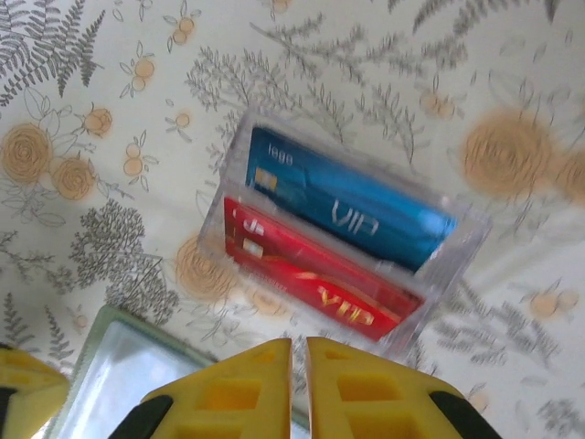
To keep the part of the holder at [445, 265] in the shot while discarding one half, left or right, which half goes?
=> left
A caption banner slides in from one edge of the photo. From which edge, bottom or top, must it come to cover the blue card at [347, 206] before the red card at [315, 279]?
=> top
